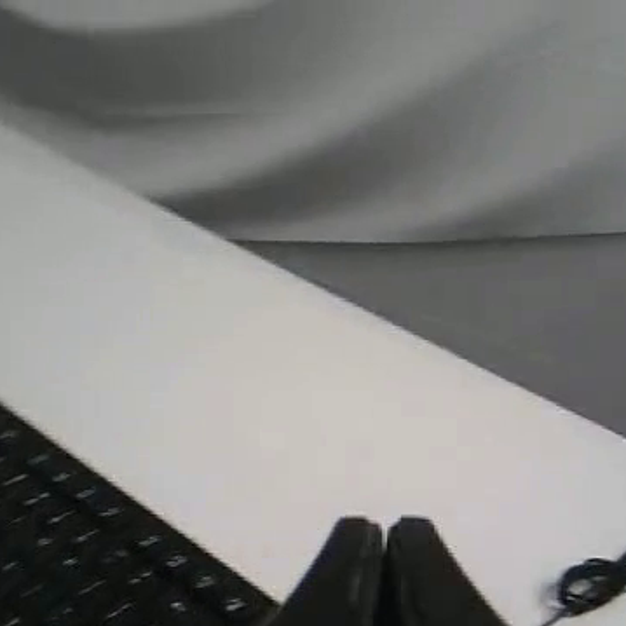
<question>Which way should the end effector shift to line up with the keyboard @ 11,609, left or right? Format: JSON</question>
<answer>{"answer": "left"}</answer>
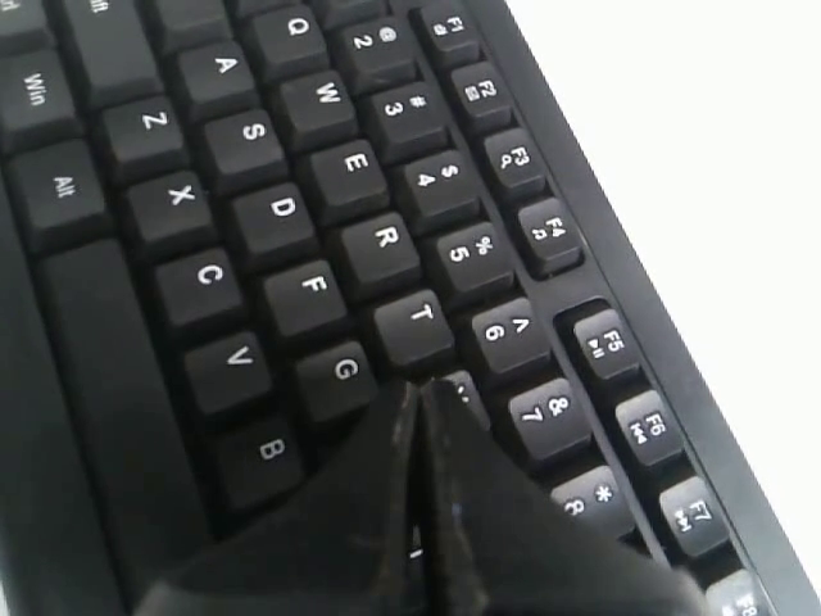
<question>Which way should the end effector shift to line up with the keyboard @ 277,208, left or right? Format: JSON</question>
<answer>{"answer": "left"}</answer>
